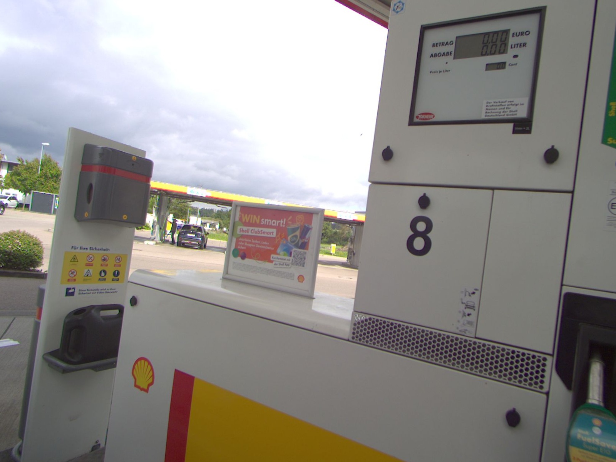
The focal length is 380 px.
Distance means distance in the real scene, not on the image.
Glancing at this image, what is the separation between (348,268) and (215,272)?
42.9 ft

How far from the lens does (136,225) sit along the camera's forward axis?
2.06 metres

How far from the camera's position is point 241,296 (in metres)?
9.06

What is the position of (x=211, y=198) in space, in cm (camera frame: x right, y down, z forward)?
(-681, -220, 2718)

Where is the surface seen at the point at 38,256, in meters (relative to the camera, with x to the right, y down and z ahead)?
(-5.86, 0.55, 8.47)

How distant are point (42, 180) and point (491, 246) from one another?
162 feet

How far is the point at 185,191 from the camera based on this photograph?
2382 cm

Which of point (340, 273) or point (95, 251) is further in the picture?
point (340, 273)

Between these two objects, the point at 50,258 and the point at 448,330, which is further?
the point at 50,258

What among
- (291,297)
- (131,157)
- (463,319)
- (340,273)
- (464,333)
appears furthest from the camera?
(340,273)

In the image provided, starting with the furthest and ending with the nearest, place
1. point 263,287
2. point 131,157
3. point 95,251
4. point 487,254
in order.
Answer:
point 487,254 > point 95,251 > point 263,287 > point 131,157

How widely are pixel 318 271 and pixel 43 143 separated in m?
43.7

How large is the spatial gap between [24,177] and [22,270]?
45296 mm

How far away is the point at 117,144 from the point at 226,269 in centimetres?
1459

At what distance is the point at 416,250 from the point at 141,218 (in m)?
25.3

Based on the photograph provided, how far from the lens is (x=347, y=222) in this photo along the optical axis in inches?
1134

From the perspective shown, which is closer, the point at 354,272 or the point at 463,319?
the point at 463,319

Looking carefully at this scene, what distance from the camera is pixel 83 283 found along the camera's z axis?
26.9 ft

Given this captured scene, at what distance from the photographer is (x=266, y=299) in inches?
361

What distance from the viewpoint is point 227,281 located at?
1309 cm

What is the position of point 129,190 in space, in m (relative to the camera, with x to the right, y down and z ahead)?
(-0.94, -0.20, 2.05)

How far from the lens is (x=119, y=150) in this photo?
2173 millimetres

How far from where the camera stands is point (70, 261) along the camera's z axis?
41.2ft
